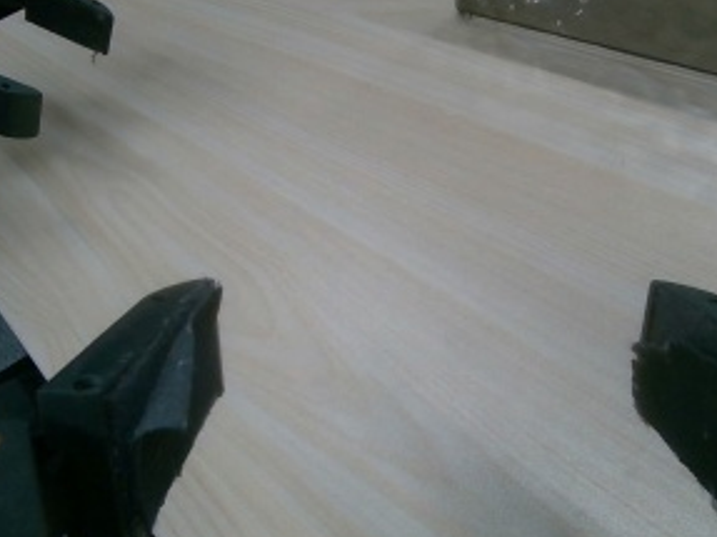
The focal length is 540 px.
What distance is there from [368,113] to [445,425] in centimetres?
15.7

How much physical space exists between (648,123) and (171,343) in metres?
0.208

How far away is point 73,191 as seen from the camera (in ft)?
0.865

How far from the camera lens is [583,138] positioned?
0.705ft

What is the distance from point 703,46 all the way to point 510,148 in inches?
3.43

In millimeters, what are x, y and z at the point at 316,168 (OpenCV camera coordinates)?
(-18, -44, 238)

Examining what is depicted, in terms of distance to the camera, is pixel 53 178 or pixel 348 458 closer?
pixel 348 458

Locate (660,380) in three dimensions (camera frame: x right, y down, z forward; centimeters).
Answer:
(5.1, 1.9, 9.0)

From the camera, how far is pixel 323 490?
0.486 ft

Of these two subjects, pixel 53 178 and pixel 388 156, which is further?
pixel 53 178

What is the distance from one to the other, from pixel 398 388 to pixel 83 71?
11.89 inches

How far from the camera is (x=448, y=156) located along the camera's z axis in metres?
0.225

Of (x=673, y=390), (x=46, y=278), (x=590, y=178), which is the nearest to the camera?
(x=673, y=390)

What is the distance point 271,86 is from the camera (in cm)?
28.9

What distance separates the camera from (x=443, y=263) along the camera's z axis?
0.190 m

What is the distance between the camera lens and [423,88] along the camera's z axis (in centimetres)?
26.0

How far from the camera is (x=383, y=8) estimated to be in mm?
319
